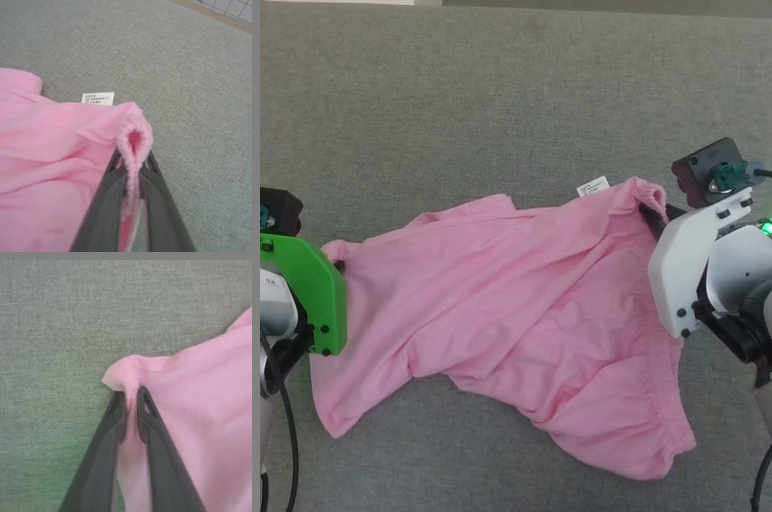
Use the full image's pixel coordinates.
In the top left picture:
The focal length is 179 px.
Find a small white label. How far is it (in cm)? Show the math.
Position in the image: (98, 98)
Edge pixels: (81, 98), (113, 98)
Span in the image = 113 - 81 = 32 px
Real span ≈ 3.3 cm
Depth = focal length × real span / span in the image = 179 × 3.3 / 32 = 18.5 cm
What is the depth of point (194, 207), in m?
0.143
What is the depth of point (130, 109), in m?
0.155
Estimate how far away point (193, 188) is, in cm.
14.9
